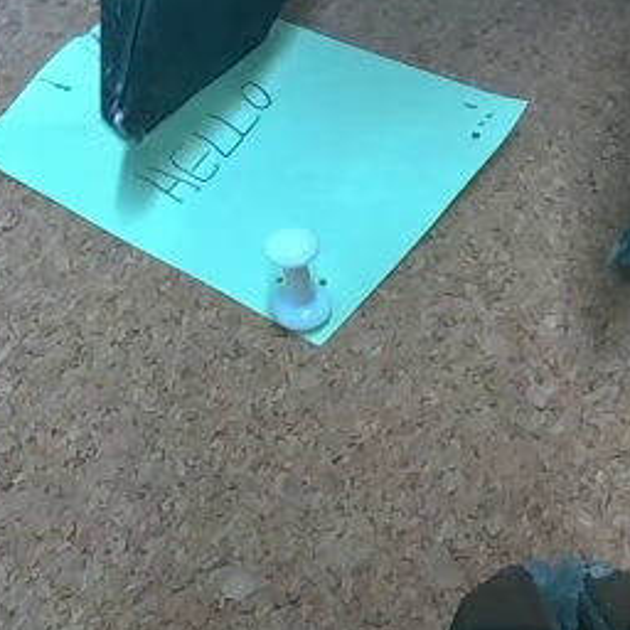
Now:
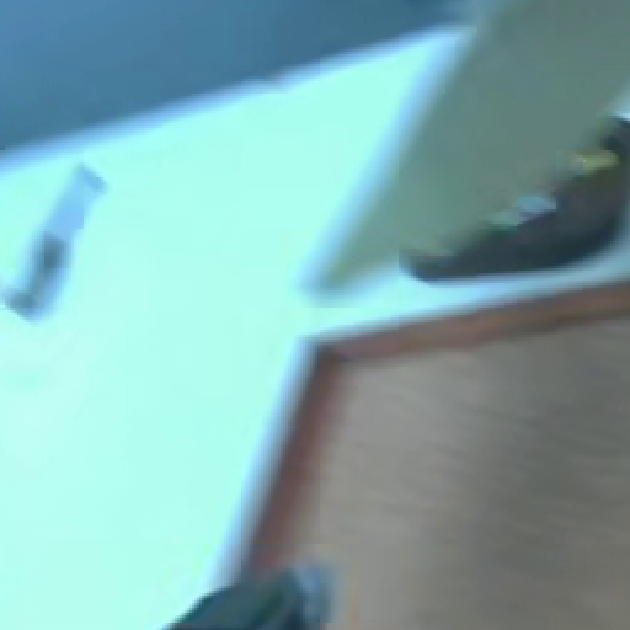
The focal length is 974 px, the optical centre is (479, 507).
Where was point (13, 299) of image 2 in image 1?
out of view
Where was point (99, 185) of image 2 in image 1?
out of view
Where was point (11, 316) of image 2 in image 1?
out of view
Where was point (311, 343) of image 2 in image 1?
out of view
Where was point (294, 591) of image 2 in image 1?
on the gripper
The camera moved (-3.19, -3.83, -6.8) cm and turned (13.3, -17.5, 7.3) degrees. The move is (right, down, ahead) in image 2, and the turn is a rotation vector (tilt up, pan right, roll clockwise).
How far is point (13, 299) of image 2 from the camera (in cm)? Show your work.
Match in image 1: out of view, so can't triangulate
Depth ≈ 52.3 cm
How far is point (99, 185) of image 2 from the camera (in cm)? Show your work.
Match in image 1: out of view, so can't triangulate
Depth ≈ 60.4 cm
